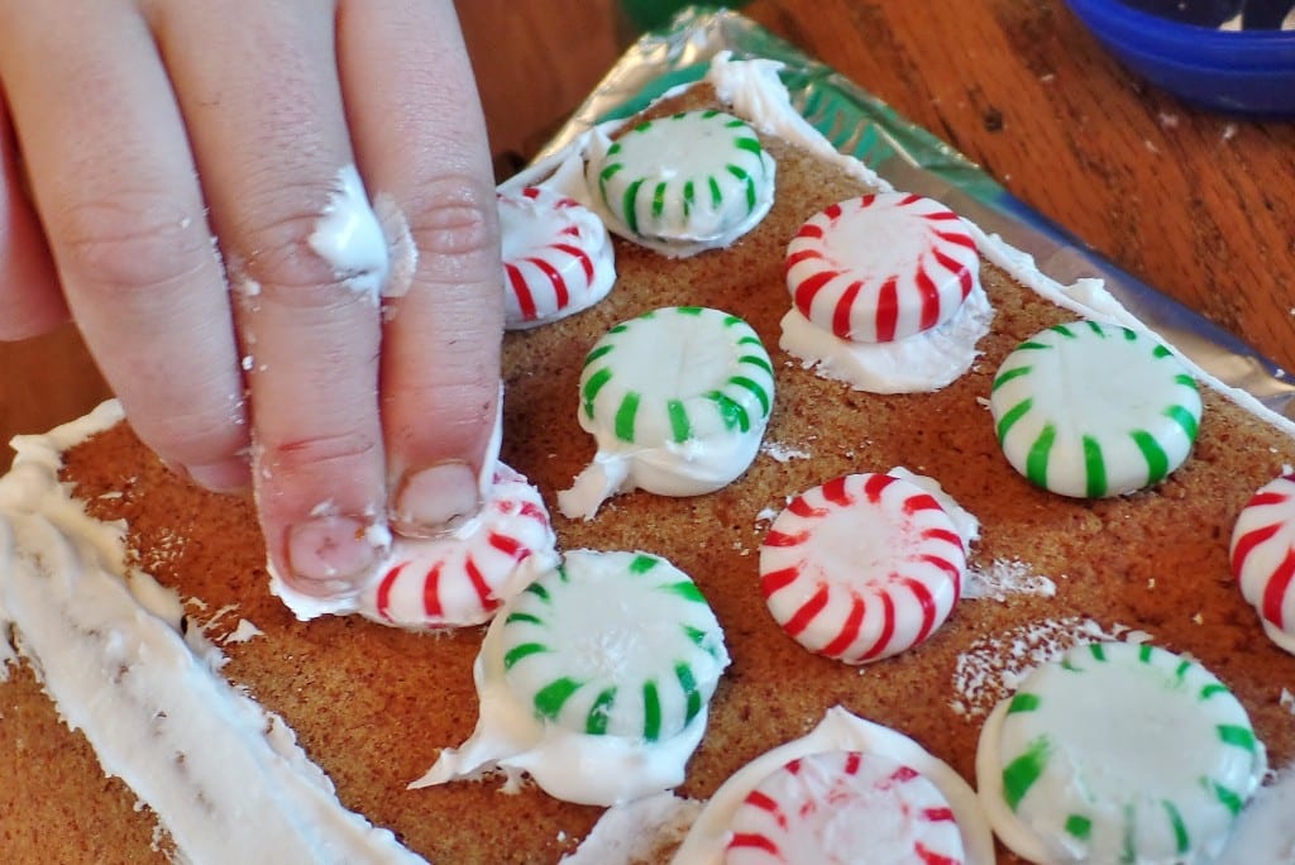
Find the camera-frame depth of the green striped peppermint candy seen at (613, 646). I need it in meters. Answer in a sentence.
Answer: The depth of the green striped peppermint candy seen at (613, 646) is 0.211 m.
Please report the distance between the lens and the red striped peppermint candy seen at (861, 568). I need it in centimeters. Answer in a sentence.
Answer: Along the camera's viewing axis, the red striped peppermint candy seen at (861, 568) is 21.6 cm out.
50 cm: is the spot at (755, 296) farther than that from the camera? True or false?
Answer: False.
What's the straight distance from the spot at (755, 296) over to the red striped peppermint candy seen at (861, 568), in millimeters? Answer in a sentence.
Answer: Going straight from the spot at (755, 296) to the red striped peppermint candy seen at (861, 568) covers 55 mm.
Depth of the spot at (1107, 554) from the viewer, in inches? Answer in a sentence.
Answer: The range from the camera to the spot at (1107, 554) is 8.7 in.
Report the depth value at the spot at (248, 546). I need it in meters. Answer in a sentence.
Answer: The distance between the lens and the spot at (248, 546) is 0.238 m.
